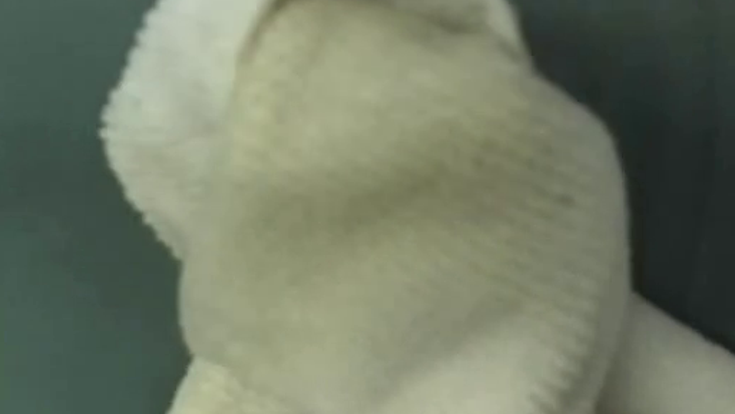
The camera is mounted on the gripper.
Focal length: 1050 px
[request] I need to know which of the point at <238, 132> and the point at <636, 3> is farther from the camera. Answer in a sentence.
[reply] Ranking the point at <238, 132> and the point at <636, 3> by depth, the farther comes out as the point at <636, 3>.
[request] In this picture, how far from the camera is the point at <417, 88>? Answer in a sentence.
[reply] From where the picture was taken, the point at <417, 88> is about 13.3 cm away.
[request] the point at <699, 122> vs the point at <386, 275>, which is further away
Answer in a sentence.
[reply] When the point at <699, 122> and the point at <386, 275> are compared by camera distance, the farther is the point at <699, 122>.
[request] In terms of depth, which comes first from the camera: the point at <59, 264> or the point at <285, 76>? Answer in a sentence.
[reply] For the point at <59, 264> versus the point at <285, 76>, closer to the camera is the point at <285, 76>.
